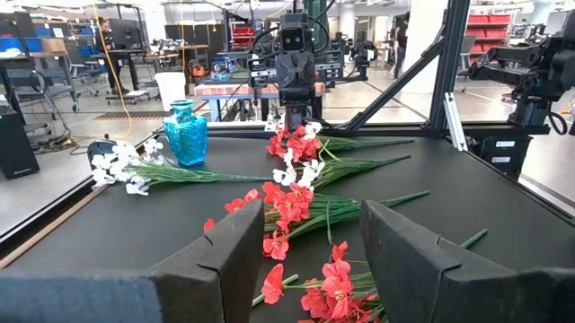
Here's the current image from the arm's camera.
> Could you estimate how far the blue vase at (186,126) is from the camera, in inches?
About 22.0 inches
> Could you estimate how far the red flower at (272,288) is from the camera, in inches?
About 9.9 inches
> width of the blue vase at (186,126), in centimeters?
About 7.7 centimeters
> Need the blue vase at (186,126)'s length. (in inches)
About 5.1 inches
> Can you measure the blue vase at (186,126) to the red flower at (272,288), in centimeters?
About 40.1 centimeters
